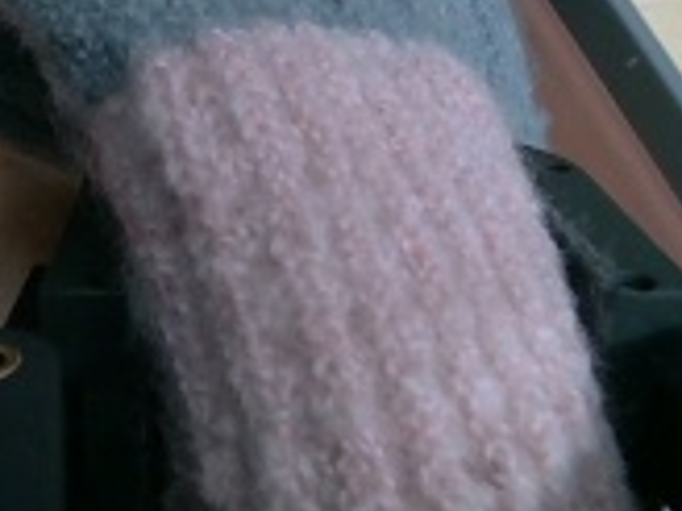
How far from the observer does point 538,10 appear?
16.6 cm

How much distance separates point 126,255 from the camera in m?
0.07

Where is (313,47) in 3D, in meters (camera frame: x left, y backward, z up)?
(0.002, -0.077, 0.018)

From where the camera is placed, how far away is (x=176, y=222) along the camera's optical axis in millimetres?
71

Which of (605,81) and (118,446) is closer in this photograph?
(118,446)

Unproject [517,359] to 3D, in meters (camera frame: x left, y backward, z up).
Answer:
(-0.013, -0.072, -0.008)

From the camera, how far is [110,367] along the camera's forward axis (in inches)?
2.95

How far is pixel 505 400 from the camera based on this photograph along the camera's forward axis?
0.07 metres

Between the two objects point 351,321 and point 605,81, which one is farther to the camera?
point 605,81

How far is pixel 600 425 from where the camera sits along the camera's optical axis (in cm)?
7.6

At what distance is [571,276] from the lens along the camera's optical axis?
83 millimetres

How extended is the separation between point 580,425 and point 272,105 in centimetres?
3.5

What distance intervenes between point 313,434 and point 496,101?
4.0cm

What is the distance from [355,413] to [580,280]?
26 mm

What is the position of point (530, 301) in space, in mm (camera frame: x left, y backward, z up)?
(-15, -75, -3)

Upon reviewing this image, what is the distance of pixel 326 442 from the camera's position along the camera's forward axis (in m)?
0.07

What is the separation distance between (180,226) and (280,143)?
0.41 inches

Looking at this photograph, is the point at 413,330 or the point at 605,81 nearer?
the point at 413,330

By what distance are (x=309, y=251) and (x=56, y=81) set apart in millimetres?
27

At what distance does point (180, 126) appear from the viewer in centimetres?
7.1
